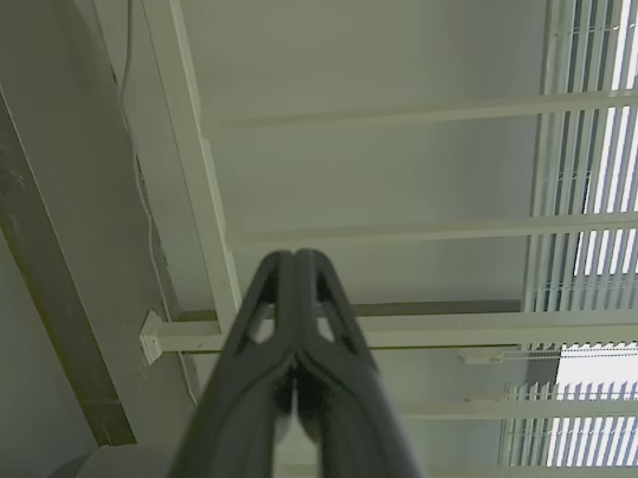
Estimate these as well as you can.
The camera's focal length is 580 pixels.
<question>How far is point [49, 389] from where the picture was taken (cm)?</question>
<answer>About 83.6 centimetres.</answer>
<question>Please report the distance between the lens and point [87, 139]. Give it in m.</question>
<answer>About 0.843 metres.</answer>
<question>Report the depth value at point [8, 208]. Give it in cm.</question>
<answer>About 72.4 centimetres.</answer>
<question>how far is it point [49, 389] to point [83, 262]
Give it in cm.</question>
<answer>About 20.5 centimetres.</answer>
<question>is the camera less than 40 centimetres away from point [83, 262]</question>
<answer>No.</answer>
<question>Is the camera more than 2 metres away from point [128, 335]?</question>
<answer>No.</answer>
